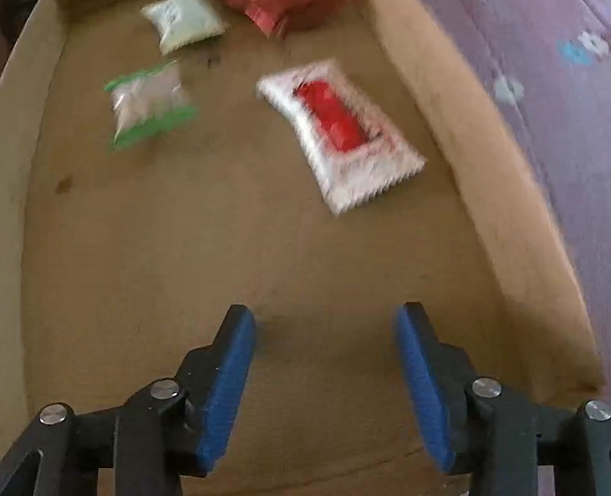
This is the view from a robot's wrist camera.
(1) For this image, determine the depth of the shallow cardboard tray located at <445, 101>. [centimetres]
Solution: 14.6 cm.
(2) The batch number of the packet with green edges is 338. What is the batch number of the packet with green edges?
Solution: Batch number 338
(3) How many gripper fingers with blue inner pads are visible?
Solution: There are two gripper fingers with blue inner pads.
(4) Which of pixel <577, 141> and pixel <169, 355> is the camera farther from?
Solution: Pixel <577, 141>.
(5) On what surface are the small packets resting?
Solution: The bottom of a brown cardboard box
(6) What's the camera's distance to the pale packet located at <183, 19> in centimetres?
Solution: 18.1 cm.
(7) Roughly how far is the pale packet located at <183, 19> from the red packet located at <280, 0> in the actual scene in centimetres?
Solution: 5.5 cm.
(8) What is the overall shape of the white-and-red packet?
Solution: The white-and-red packet is roughly rectangular.
